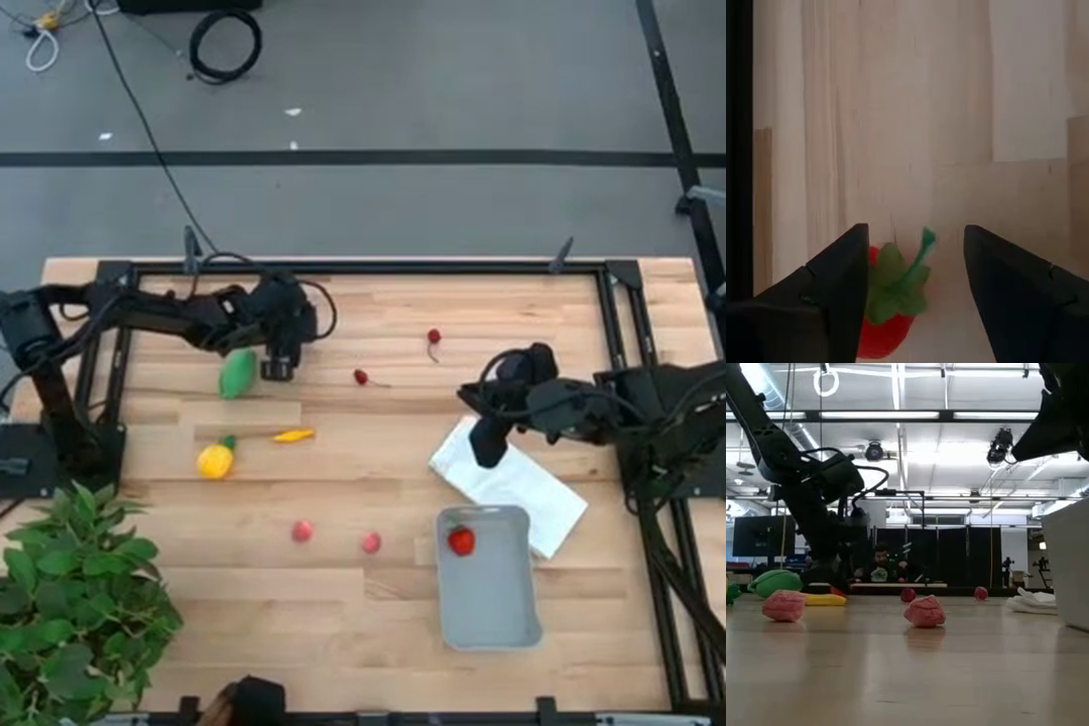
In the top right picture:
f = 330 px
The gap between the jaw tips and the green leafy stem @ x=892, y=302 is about 2.1cm.
